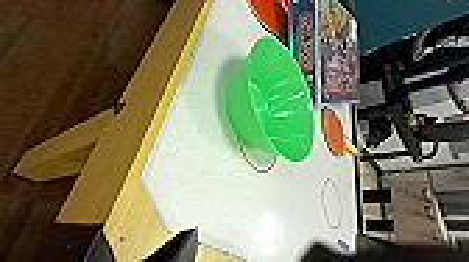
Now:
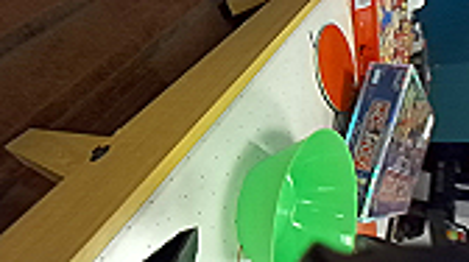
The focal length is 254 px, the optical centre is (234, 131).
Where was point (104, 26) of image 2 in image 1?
[51, 40]
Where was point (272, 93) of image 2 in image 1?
[222, 30]
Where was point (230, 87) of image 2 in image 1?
[192, 27]
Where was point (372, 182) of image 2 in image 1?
[317, 76]
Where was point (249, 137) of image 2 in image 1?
[218, 64]
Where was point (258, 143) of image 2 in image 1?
[225, 67]
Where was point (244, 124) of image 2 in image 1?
[211, 54]
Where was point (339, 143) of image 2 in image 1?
[277, 46]
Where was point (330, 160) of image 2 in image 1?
[280, 63]
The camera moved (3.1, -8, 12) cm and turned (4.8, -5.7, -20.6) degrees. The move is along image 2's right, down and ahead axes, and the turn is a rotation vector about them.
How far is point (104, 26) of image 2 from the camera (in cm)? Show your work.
Same point in image 1: (51, 40)
Lens distortion: small
Without the rotation = (51, 40) rotated by (-4.8, 5.7, 20.6) degrees = (127, 19)
Disparity in x = 127 - 104 = 23 px
Pixels from centre = 127 - 234 = -107 px
Depth = (focal length * move right - pixels from centre * move ahead) / disparity = (254 * 3.1 - (-107) * 12) / 23 = (787.4 - (-1284)) / 23 = 2071.4 / 23 = 90.1 cm
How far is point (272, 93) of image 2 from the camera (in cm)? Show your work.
Same point in image 1: (222, 30)
Lens distortion: small
Without the rotation = (222, 30) rotated by (-4.8, 5.7, 20.6) degrees = (279, 59)
Disparity in y = 59 - 93 = -34 px
Pixels from centre = 59 - 131 = -72 px
Depth = (focal length * move down - pixels from centre * move ahead) / disparity = (254 * (-8) - (-72) * 12) / (-34) = (-2032 - (-864)) / (-34) = -1168 / (-34) = 34.4 cm
